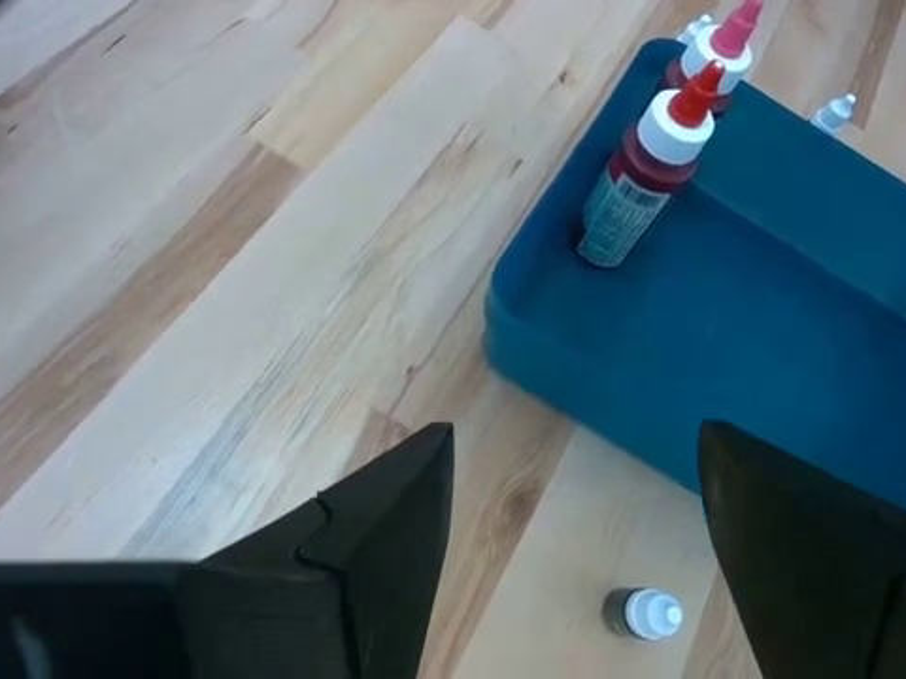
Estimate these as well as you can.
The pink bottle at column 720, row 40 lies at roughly 259mm from the camera.
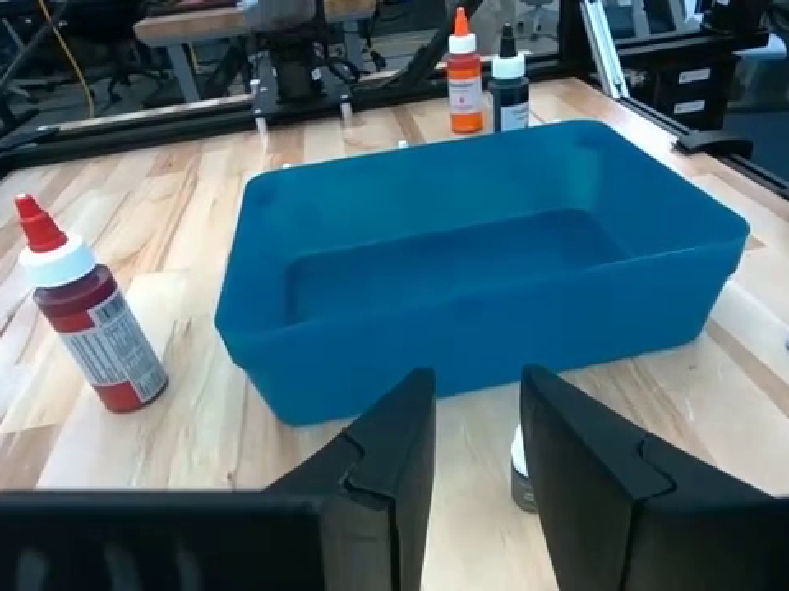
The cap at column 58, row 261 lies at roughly 240mm from the camera.
